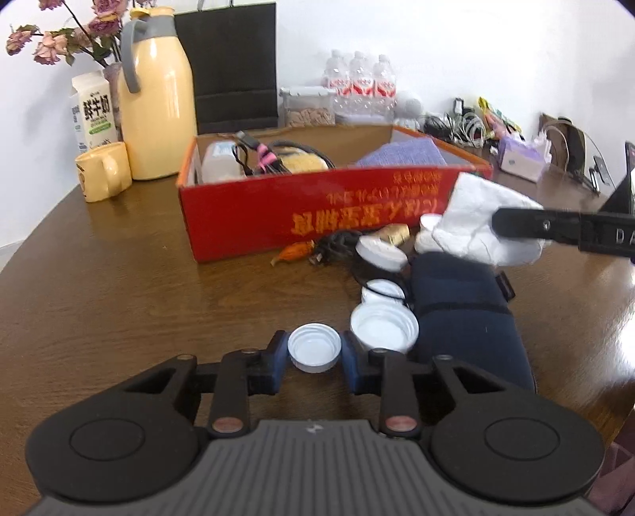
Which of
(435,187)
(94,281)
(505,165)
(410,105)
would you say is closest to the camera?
(94,281)

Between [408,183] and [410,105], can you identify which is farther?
[410,105]

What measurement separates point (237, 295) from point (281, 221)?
72mm

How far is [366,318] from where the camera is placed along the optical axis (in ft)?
0.591

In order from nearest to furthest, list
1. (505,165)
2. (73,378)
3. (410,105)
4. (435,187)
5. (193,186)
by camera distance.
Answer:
(73,378)
(193,186)
(435,187)
(505,165)
(410,105)

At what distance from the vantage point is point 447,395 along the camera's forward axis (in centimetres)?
7.3

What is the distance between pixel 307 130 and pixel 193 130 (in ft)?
0.699

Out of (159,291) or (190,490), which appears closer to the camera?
(190,490)

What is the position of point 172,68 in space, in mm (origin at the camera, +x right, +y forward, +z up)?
(-234, 364, 322)

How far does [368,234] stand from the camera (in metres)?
0.273

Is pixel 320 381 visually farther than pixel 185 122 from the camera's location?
No

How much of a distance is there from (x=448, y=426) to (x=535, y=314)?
210 mm

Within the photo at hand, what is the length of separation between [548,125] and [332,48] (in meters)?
0.878

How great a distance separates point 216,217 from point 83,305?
5.66 inches

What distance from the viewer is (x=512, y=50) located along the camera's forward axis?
2.197 feet

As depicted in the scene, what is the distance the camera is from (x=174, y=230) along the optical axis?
29.6 cm

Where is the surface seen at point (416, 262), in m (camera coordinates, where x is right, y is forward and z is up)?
(0.077, 0.217, 0.002)

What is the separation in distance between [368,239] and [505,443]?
19.5cm

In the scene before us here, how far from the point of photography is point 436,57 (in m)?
0.662

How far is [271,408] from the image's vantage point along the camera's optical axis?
0.144 m

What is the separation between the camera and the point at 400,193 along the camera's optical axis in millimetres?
266

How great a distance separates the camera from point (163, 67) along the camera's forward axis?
13.84 inches

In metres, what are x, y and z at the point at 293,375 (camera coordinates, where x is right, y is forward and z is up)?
(-0.012, 0.161, -0.063)
